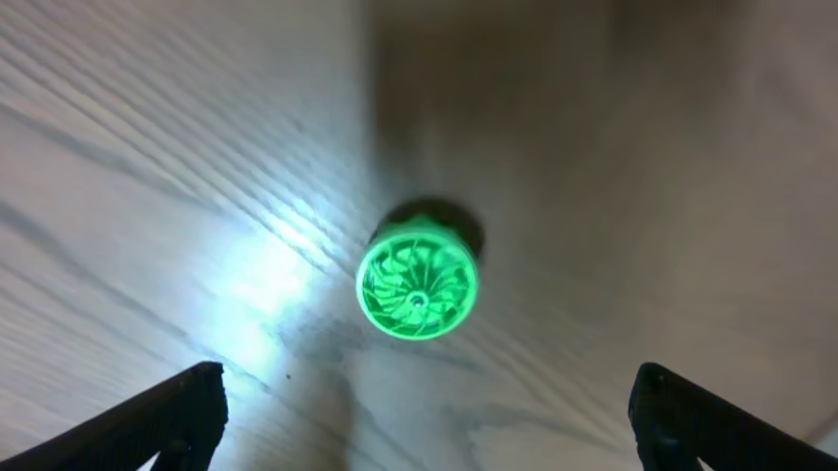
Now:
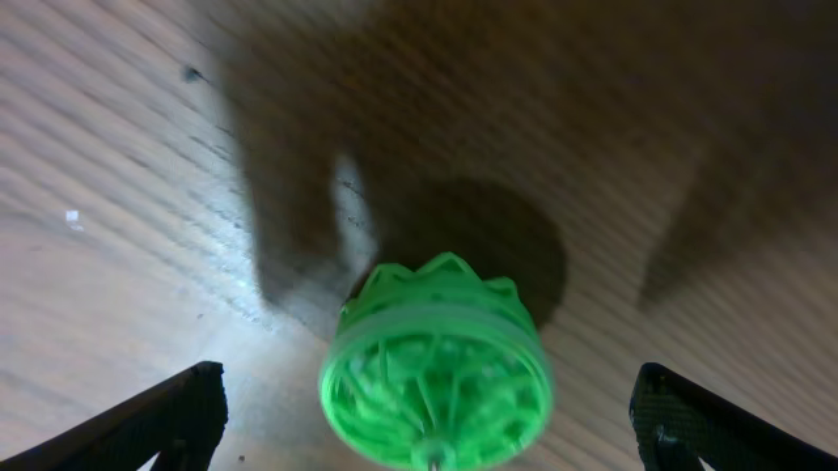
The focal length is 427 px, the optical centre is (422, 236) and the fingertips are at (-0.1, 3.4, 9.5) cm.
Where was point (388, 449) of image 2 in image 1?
[392, 312]
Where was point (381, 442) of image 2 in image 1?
[389, 305]
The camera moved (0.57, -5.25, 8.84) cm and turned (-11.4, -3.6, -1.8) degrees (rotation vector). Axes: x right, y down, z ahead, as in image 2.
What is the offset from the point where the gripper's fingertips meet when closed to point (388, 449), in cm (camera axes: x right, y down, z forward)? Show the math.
Match in image 1: (392, 312)
Lens distortion: small
Without the rotation = (392, 312) rotated by (11.4, 3.6, 1.8) degrees = (418, 226)
Parallax in y = 226 - 449 = -223 px
Pixels from centre = 226 - 236 = -10 px
Depth = (focal length × move down - pixels from centre × move ahead) / parallax = (427 × (-5.25) - (-10) × 8.84) / (-223) = (-2241.75 - (-88.4)) / (-223) = -2153.35 / (-223) = 9.7 cm
Right of the camera = (x - centre x) × depth / focal length = (388 - 422) × 9.7 / 427 = -0.8 cm
Down from the camera = (y - centre y) × depth / focal length = (449 - 236) × 9.7 / 427 = 4.8 cm
From the fingertips = (right, down, depth) - fingertips = (-0.8, 4.8, 9.7) - (-0.1, 3.4, 9.5) = (-0.7, 1.4, 0.2) cm
Between the fingers? maybe
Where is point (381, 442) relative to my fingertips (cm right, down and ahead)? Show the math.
Match in image 1: (389, 305)
Lens distortion: small
Without the rotation = (389, 305) rotated by (11.4, 3.6, 1.8) degrees = (415, 219)
Parallax in y = 219 - 442 = -223 px
Pixels from centre = 219 - 236 = -17 px
Depth = (focal length × move down - pixels from centre × move ahead) / parallax = (427 × (-5.25) - (-17) × 8.84) / (-223) = (-2241.75 - (-150.28)) / (-223) = -2091.47 / (-223) = 9.4 cm
Right of the camera = (x - centre x) × depth / focal length = (381 - 422) × 9.4 / 427 = -0.9 cm
Down from the camera = (y - centre y) × depth / focal length = (442 - 236) × 9.4 / 427 = 4.5 cm
From the fingertips = (right, down, depth) - fingertips = (-0.9, 4.5, 9.4) - (-0.1, 3.4, 9.5) = (-0.8, 1.1, -0.1) cm
Between the fingers? maybe
